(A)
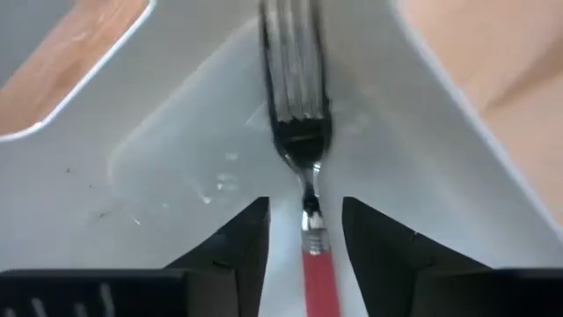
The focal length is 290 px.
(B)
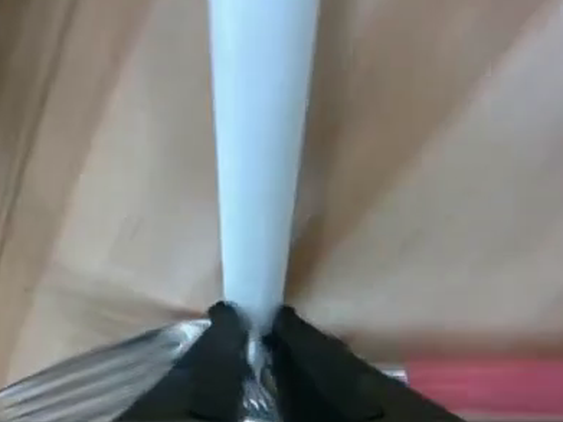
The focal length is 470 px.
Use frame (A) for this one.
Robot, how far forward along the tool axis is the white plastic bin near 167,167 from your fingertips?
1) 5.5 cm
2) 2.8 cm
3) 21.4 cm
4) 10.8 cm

2) 2.8 cm

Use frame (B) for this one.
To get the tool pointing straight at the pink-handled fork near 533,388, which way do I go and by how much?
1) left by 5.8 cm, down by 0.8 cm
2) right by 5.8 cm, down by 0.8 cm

2) right by 5.8 cm, down by 0.8 cm

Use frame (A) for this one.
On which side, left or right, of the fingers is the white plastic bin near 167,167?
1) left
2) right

1) left

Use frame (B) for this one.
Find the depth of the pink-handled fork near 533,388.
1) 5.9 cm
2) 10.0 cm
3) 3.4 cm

2) 10.0 cm

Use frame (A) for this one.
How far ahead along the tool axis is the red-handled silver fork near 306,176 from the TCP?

2.3 cm

